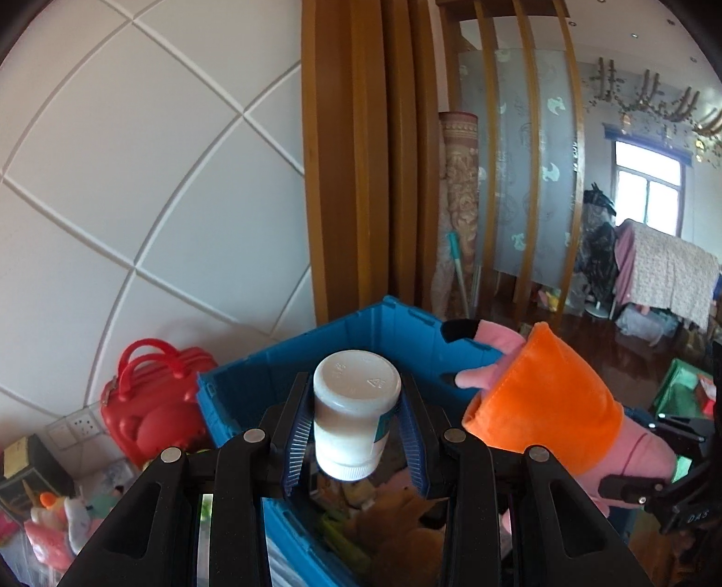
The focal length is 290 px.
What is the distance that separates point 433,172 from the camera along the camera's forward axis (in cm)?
88.7

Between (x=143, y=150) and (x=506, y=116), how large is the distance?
4.663 ft

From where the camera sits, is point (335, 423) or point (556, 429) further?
point (556, 429)

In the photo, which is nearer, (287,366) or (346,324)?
(287,366)

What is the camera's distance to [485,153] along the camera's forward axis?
115.4cm

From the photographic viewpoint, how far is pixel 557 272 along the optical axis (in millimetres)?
1140

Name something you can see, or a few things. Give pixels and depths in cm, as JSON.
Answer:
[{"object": "plush pig", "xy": [546, 411], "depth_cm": 13.8}, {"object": "blue crate", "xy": [286, 374], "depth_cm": 47.9}, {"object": "small white bottle", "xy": [354, 411], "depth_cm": 9.3}, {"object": "red toy case", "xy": [147, 406], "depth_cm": 40.3}]

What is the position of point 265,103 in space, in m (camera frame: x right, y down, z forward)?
(-0.234, -0.478, 0.571)

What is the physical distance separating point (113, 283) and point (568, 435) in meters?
0.73

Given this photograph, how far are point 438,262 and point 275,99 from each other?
2.618 feet

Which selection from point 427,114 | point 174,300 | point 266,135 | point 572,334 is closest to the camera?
point 174,300

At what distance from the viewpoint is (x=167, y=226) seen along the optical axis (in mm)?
503

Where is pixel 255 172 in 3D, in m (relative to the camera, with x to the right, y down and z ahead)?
(-0.256, -0.297, 0.621)

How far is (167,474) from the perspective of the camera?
0.05 meters

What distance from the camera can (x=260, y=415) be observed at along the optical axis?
45.7 cm

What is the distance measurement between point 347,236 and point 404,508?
629mm

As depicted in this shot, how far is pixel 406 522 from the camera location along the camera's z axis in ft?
0.91

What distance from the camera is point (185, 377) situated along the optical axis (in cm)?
46.8
